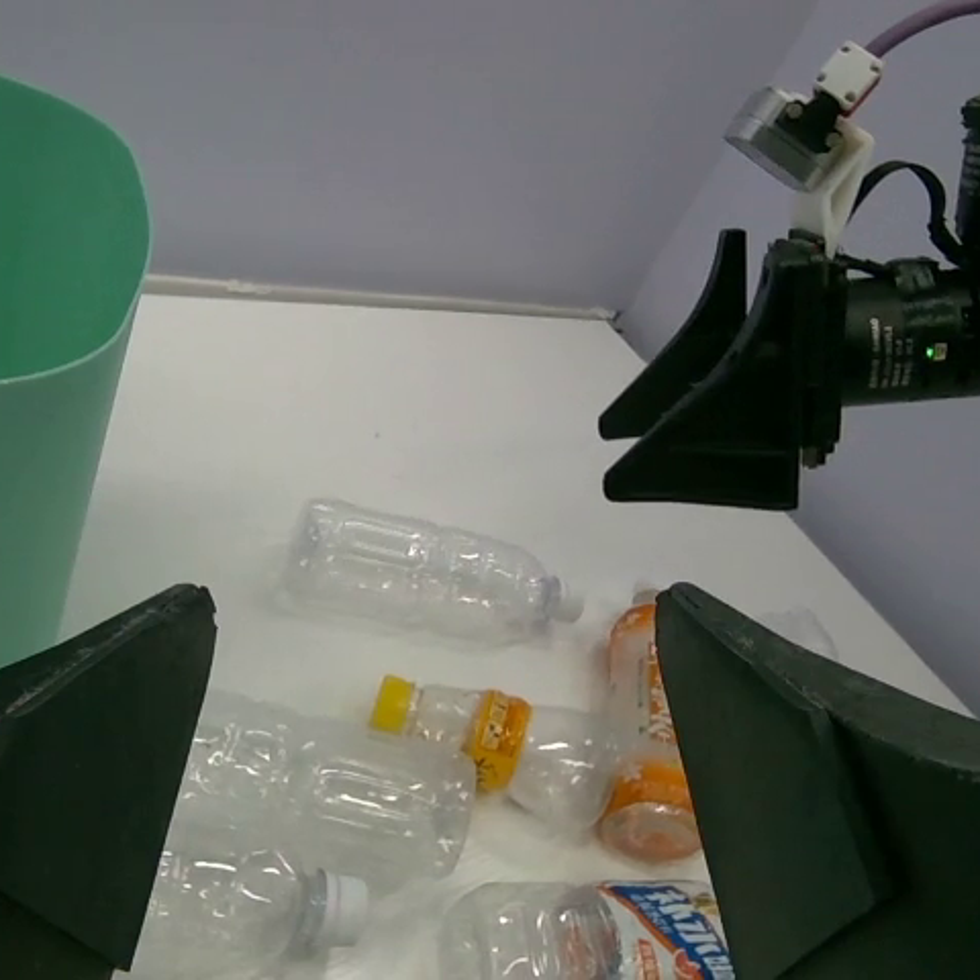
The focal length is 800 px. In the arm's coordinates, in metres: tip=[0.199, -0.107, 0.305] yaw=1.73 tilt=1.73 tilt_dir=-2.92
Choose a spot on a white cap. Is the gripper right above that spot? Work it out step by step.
White cap: pixel (344, 923)
Spot straight below the gripper: below the picture
Offset right in the picture ≈ 0.061 m
Offset up in the picture ≈ 0.046 m
Picture right, in the arm's axes = (cos(yaw), sin(yaw)) = (cos(1.73), sin(1.73)) = (-0.159, 0.987)
Picture up, in the arm's axes = (-sin(yaw), cos(yaw)) = (-0.987, -0.159)
Move = offset right × picture right + offset up × picture up = 0.061 × (-0.159, 0.987) + 0.046 × (-0.987, -0.159) = (-0.055, 0.053) m
Goal = tip + move = (0.199, -0.107) + (-0.055, 0.053) = (0.144, -0.054) m
Distance to move = √((-0.055)² + 0.053²) = 0.076 m
Lined up (within 0.02 m)? 0.076 ≥ 0.02, so no
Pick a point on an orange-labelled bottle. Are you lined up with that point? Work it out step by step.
Orange-labelled bottle: pixel (648, 825)
Spot straight below the gripper: below the picture
Offset right in the picture ≈ 0.241 m
Offset up in the picture ≈ 0.127 m
Picture right, in the arm's axes = (cos(yaw), sin(yaw)) = (cos(1.73), sin(1.73)) = (-0.159, 0.987)
Picture up, in the arm's axes = (-sin(yaw), cos(yaw)) = (-0.987, -0.159)
Move = offset right × picture right + offset up × picture up = 0.241 × (-0.159, 0.987) + 0.127 × (-0.987, -0.159) = (-0.164, 0.218) m
Goal = tip + move = (0.199, -0.107) + (-0.164, 0.218) = (0.035, 0.111) m
Distance to move = √((-0.164)² + 0.218²) = 0.273 m
Lined up (within 0.02 m)? 0.273 ≥ 0.02, so no
